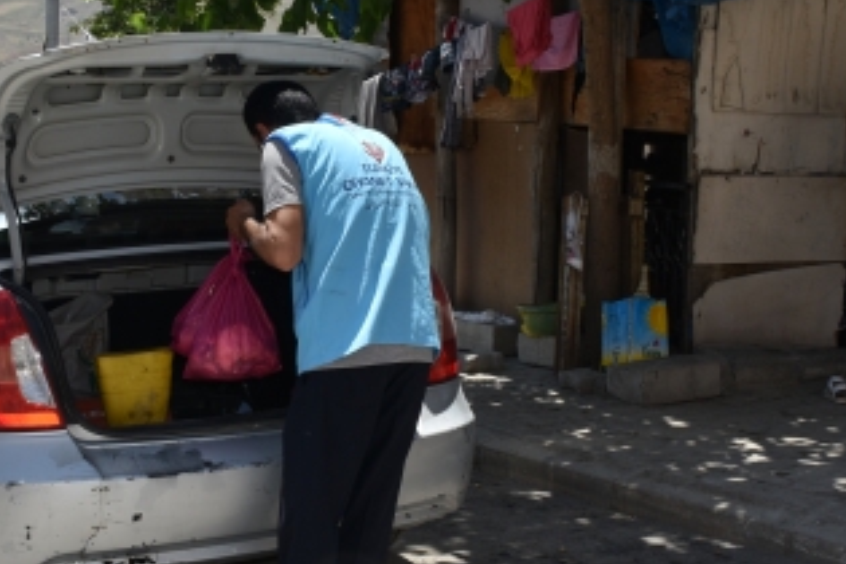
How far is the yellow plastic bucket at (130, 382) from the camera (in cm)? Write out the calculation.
Opposite edges: (135, 350), (135, 427)
Actual span ≈ 24.7 cm
Apparent span = 427 − 350 = 77 px
Focal length ≈ 1610 px
Depth = focal length × actual span ÷ apparent span = 1610 × 24.7 ÷ 77 = 516.5 cm
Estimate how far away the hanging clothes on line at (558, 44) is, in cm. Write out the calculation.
Opposite edges: (573, 11), (548, 72)
Actual span ≈ 40.2 cm
Apparent span = √((573 − 548)² + (72 − 11)²) = 66 px
Depth = focal length × actual span ÷ apparent span = 1610 × 40.2 ÷ 66 = 980.6 cm
